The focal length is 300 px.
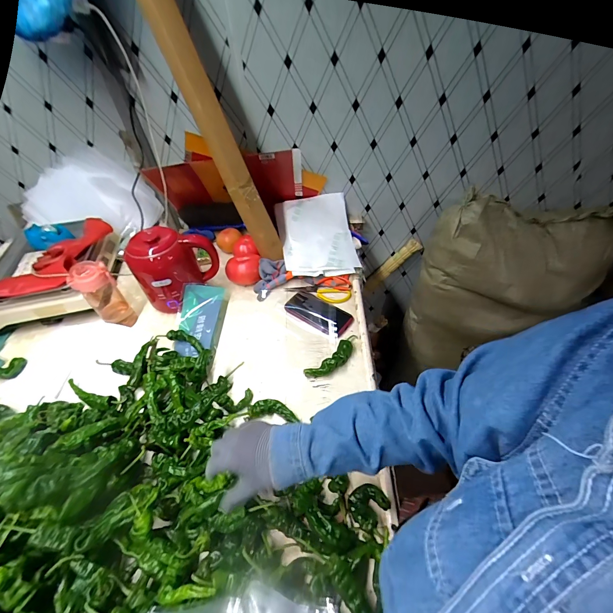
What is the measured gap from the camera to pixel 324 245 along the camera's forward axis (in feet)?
2.952

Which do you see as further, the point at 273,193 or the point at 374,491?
the point at 273,193

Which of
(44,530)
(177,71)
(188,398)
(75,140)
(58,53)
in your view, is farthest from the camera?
(75,140)

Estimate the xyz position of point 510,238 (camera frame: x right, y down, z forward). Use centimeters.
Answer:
(54.7, -18.3, 81.0)

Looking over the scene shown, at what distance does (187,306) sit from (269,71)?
697 mm

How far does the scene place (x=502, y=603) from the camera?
6.12 inches

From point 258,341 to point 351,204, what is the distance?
0.568 m

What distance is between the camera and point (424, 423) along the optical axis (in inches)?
13.52

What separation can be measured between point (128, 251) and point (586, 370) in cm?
81.1

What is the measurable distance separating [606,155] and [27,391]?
1561 millimetres

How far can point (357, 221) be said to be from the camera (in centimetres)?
100.1

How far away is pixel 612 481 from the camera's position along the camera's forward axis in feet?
0.421

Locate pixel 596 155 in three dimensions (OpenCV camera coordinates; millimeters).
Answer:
(795, -414, 828)

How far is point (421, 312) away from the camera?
104.7 cm

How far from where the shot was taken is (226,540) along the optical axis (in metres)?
0.441

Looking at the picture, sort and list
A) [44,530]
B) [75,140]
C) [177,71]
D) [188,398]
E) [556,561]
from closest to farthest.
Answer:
[556,561] < [44,530] < [188,398] < [177,71] < [75,140]

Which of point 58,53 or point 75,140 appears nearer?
point 58,53

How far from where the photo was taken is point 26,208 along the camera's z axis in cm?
95.6

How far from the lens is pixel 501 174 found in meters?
0.862

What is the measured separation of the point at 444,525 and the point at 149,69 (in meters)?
1.108

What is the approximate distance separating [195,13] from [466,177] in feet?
2.730

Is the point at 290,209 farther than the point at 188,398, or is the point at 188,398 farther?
the point at 290,209

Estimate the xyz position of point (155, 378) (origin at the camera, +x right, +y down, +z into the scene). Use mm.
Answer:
(-323, 154, 648)
